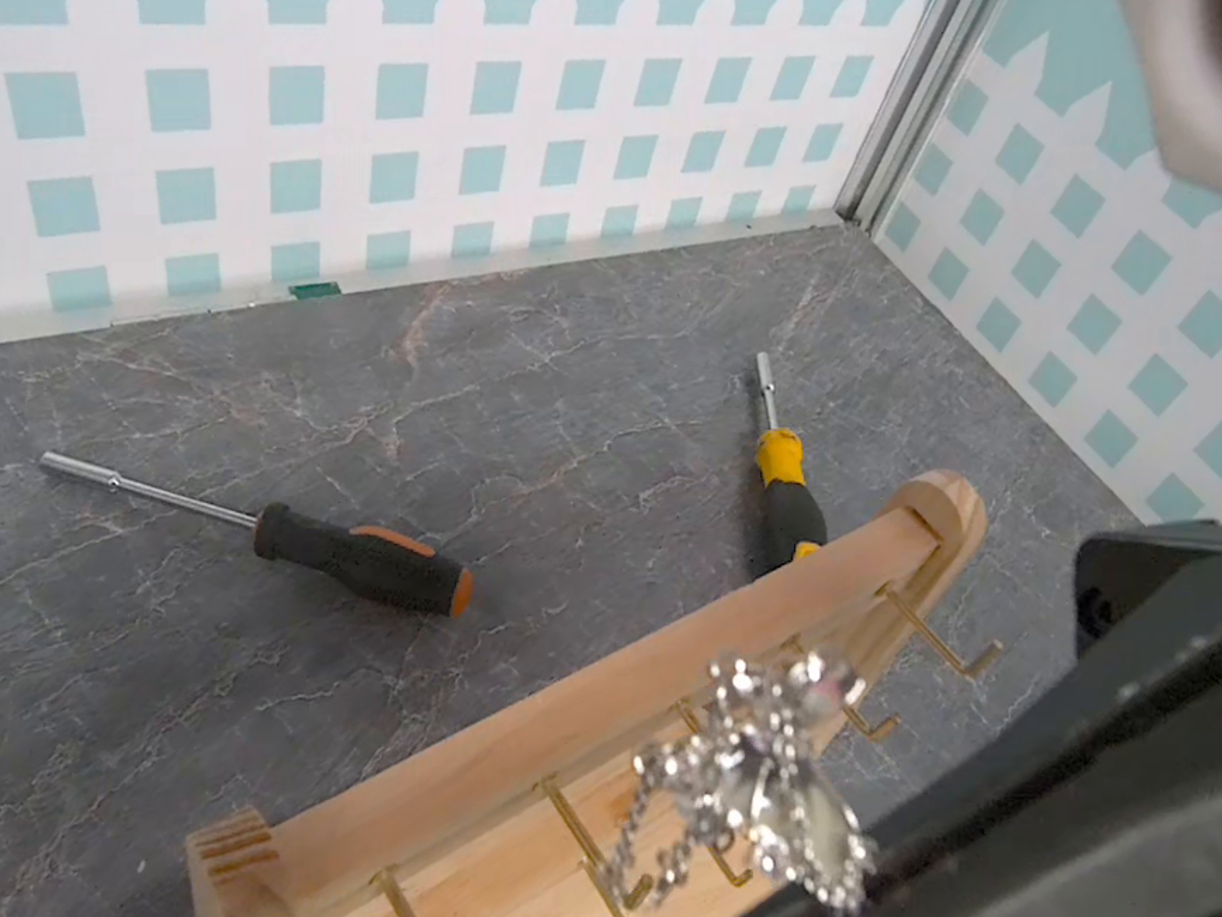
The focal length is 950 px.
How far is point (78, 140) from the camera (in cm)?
46.3
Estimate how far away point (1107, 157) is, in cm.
65.5
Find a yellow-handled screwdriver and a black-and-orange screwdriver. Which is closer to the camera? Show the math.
Yellow-handled screwdriver: at (782, 459), depth ≈ 53.8 cm
Black-and-orange screwdriver: at (369, 559), depth ≈ 41.4 cm
Compare the depths: 41.4 < 53.8
Closer to the camera: black-and-orange screwdriver
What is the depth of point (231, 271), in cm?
55.9
